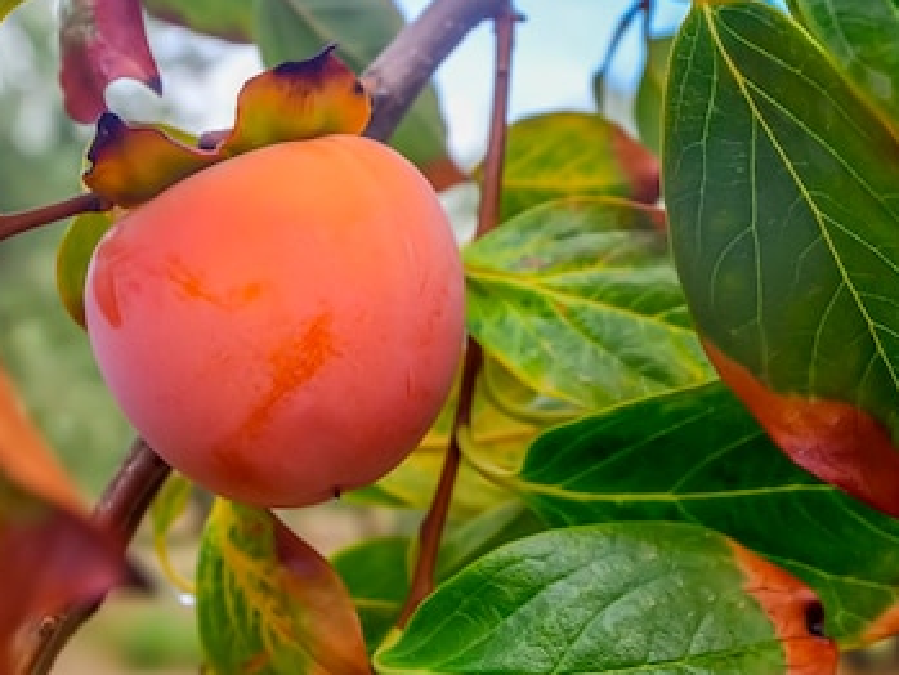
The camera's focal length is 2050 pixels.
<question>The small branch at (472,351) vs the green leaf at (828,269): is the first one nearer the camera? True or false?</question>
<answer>False.</answer>
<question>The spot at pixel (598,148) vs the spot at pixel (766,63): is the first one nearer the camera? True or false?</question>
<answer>False.</answer>
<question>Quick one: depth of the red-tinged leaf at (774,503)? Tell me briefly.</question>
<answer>The red-tinged leaf at (774,503) sits 16.0 inches from the camera.</answer>
